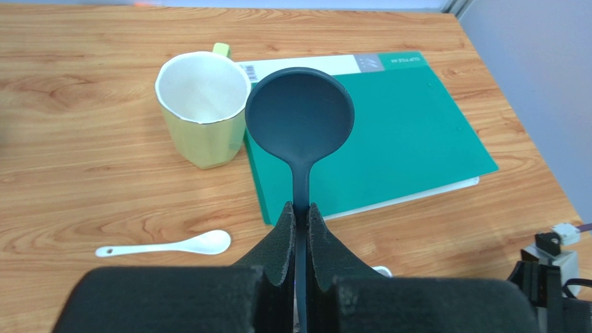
| cup pixel | (x=197, y=108) |
| point (x=309, y=114) z-depth | 126 mm |
| point (x=404, y=123) distance from viewpoint | 433 mm |
